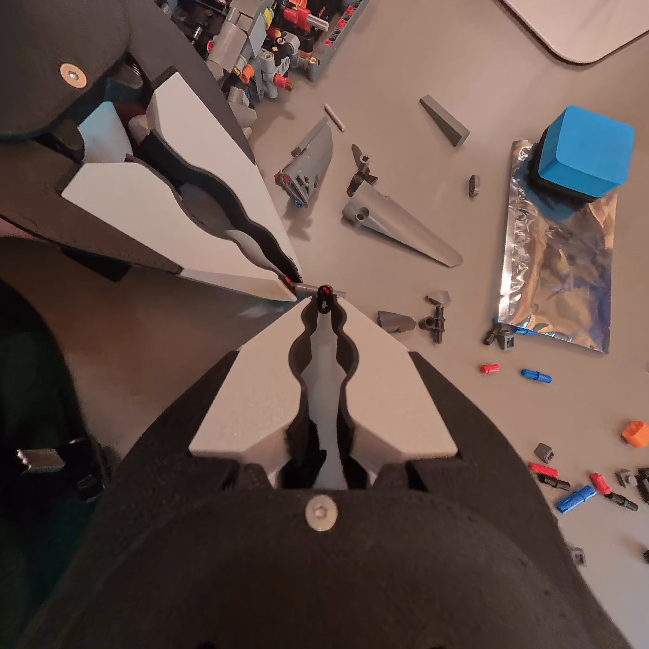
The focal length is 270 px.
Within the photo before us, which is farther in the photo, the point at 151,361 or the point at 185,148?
the point at 151,361

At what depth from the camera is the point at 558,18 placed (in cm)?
23.5

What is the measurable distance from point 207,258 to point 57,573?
15.4 centimetres

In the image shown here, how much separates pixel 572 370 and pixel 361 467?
0.494 ft

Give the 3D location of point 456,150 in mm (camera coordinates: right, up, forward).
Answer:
(100, 131, 206)

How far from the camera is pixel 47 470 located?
11.8cm

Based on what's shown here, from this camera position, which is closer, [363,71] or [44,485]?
[44,485]

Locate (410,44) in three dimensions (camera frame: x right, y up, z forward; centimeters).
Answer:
(7.0, 23.0, 22.3)

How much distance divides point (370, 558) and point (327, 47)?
29.0 cm

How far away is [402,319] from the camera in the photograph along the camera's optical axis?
0.169 m

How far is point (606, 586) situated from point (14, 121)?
32.6 cm

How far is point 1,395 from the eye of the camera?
128 millimetres

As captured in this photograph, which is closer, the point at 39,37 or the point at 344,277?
the point at 39,37

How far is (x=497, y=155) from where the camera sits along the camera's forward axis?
207 millimetres

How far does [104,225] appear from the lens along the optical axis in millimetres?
93

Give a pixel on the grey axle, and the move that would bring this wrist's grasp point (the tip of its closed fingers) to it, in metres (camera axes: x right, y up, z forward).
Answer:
[305, 288], offset (-0.012, 0.006, 0.006)

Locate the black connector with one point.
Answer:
(323, 305)

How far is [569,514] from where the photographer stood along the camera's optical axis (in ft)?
0.520

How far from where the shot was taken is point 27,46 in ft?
0.249
